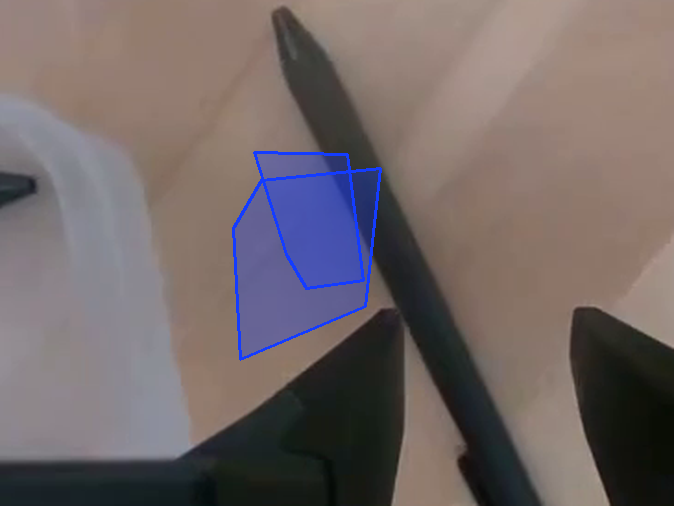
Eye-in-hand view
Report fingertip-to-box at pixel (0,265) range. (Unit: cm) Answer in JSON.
{"estimate_cm": 9.4}
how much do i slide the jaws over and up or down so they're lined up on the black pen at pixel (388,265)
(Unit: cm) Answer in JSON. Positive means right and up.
{"right_cm": -1.8, "up_cm": 0.7}
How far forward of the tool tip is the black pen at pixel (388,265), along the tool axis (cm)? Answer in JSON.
{"estimate_cm": 2.0}
